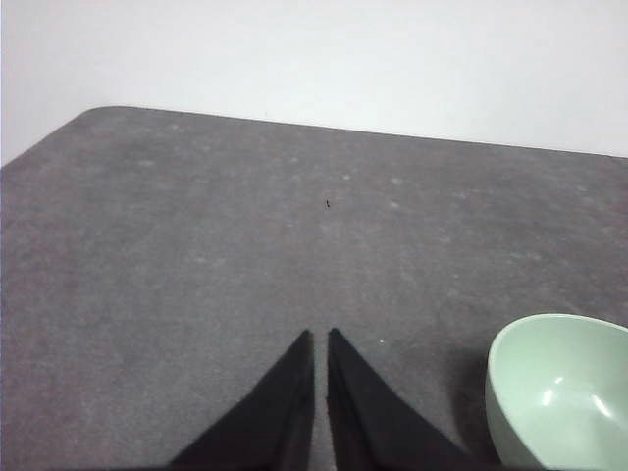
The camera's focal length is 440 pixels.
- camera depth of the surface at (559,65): 0.687 metres.
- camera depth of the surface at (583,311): 0.369 metres.
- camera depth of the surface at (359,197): 0.508 metres.
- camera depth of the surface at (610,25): 0.659 metres.
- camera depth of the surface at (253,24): 0.639 metres.
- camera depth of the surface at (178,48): 0.651 metres.
